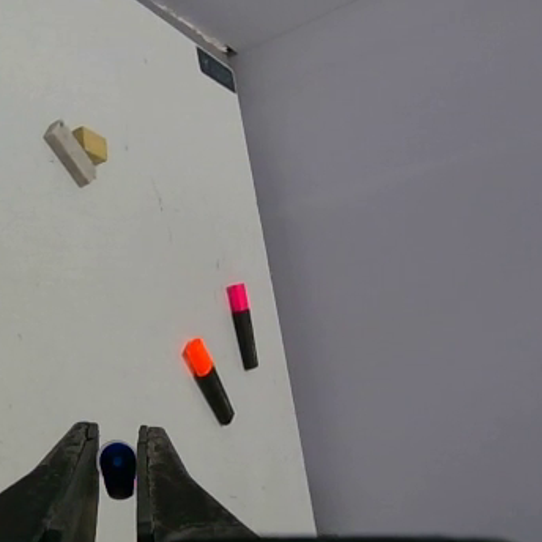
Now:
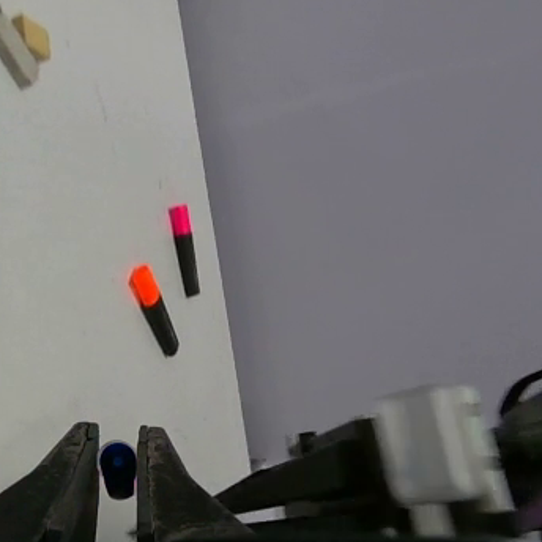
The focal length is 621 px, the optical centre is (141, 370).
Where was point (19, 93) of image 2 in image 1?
[78, 191]
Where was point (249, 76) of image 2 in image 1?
[308, 165]
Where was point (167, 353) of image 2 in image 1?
[222, 422]
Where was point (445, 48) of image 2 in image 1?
[497, 129]
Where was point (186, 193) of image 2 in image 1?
[244, 272]
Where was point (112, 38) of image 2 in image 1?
[170, 139]
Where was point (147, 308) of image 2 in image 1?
[200, 377]
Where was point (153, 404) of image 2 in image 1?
[205, 466]
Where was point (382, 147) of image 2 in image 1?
[440, 224]
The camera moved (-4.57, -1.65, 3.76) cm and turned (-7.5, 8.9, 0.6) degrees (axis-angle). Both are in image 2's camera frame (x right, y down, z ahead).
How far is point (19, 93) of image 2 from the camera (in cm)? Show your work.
Match in image 1: (78, 191)
Lens distortion: small
With the camera's turn undone = (78, 191) rotated by (7.5, -8.9, -0.6) degrees = (-30, 93)
Shift in x = -30 − 19 = -49 px
Pixels from centre = -30 − 141 = -171 px
Depth = (focal length × move right − pixels from centre × move ahead) / shift = (621 × (-4.57) − (-171) × 3.76) / (-49) = (-2837.97 − (-642.96)) / (-49) = -2195.01 / (-49) = 44.8 cm
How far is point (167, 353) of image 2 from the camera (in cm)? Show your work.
Match in image 1: (222, 422)
Lens distortion: small
With the camera's turn undone = (222, 422) rotated by (7.5, -8.9, -0.6) degrees = (125, 340)
Shift in x = 125 − 167 = -42 px
Pixels from centre = 125 − 141 = -16 px
Depth = (focal length × move right − pixels from centre × move ahead) / shift = (621 × (-4.57) − (-16) × 3.76) / (-42) = (-2837.97 − (-60.16)) / (-42) = -2777.81 / (-42) = 66.1 cm
